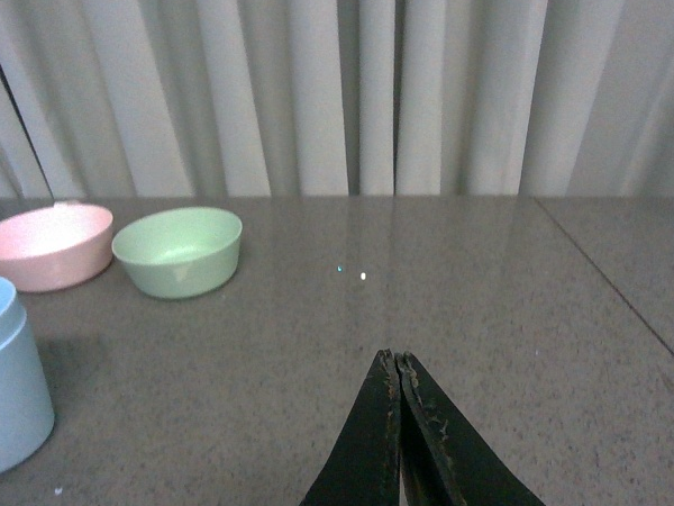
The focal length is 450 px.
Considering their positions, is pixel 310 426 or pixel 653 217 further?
pixel 653 217

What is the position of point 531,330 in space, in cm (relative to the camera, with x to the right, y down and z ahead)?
(16.0, 6.3, 36.2)

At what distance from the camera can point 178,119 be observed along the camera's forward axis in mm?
599

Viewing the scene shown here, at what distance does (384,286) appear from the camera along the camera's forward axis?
0.423 m

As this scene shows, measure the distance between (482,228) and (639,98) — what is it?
0.295 m

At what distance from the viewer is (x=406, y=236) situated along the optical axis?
513 mm

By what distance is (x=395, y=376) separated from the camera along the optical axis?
0.085 meters

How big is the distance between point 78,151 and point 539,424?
0.655 m

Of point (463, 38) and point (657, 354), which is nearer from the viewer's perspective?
point (657, 354)

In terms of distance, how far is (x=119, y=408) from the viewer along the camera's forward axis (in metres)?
0.298

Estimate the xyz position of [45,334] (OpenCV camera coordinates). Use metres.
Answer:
(-0.241, 0.067, 0.368)

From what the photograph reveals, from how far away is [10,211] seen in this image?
0.596 meters

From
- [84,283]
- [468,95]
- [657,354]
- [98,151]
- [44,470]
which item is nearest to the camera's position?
[44,470]

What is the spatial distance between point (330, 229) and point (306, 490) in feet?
1.075

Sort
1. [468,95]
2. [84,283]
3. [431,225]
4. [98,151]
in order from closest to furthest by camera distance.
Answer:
[84,283] < [431,225] < [468,95] < [98,151]

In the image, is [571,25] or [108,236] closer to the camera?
[108,236]

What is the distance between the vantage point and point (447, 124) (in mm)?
595

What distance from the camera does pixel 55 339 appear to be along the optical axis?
0.361m

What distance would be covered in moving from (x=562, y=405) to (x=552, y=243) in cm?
24.9

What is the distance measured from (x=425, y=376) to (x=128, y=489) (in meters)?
0.237

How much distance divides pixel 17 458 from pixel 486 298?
0.361 meters

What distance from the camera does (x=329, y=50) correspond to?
52.6cm

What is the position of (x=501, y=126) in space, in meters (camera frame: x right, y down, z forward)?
(0.213, -0.163, 0.576)
